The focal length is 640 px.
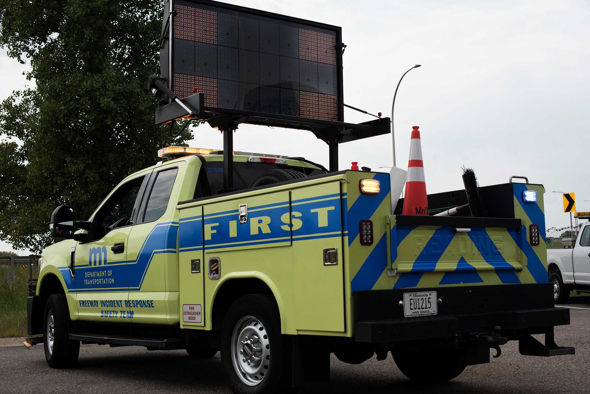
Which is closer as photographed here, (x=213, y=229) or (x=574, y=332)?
(x=213, y=229)

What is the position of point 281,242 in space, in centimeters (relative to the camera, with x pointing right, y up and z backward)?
(-10, -34, -484)

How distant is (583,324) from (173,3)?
8.88 m

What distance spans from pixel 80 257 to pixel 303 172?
2.85 m

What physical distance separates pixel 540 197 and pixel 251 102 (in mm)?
3309

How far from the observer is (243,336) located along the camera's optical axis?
17.1ft

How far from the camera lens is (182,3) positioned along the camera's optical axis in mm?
7113

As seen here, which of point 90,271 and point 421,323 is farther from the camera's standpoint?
point 90,271

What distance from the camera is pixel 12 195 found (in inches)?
1122

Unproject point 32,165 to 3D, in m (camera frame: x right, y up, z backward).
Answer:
(-9.27, 1.11, -22.75)

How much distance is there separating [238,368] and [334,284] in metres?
1.38

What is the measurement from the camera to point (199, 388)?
248 inches

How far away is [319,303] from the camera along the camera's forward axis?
4.47 meters

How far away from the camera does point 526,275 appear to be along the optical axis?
214 inches

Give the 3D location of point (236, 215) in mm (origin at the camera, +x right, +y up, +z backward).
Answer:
(-482, -151, -5328)

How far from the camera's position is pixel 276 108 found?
24.5ft

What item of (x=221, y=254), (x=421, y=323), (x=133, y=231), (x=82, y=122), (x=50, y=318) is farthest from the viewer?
(x=82, y=122)

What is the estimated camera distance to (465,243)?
5.05m

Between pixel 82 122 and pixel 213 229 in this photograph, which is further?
pixel 82 122

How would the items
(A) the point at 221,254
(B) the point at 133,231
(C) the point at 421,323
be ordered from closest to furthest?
(C) the point at 421,323 < (A) the point at 221,254 < (B) the point at 133,231

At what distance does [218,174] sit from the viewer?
672cm

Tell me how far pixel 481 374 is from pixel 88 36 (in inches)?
717

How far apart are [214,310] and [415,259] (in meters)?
1.93
